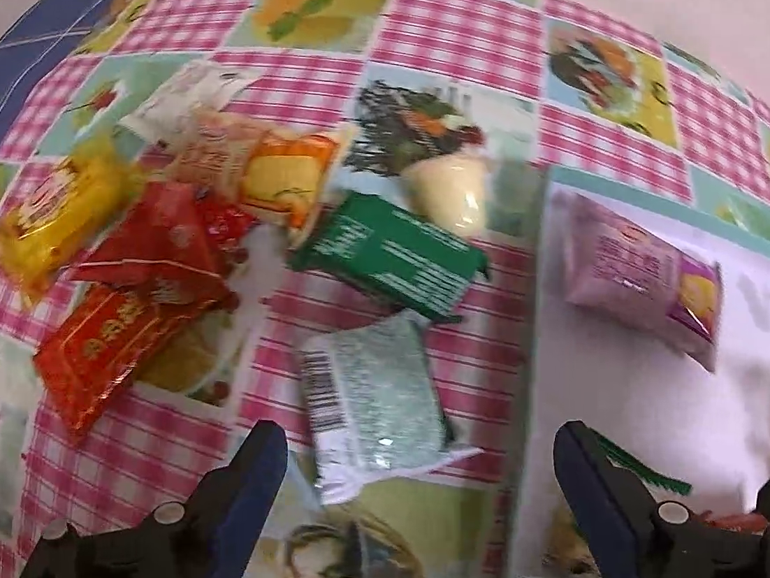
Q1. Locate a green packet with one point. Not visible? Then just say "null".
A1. (x=392, y=254)

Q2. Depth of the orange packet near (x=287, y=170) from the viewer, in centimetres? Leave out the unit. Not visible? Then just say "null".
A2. 18.2

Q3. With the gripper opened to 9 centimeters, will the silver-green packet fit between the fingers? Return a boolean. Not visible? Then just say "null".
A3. True

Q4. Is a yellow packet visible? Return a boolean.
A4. True

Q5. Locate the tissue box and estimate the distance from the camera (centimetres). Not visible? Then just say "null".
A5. null

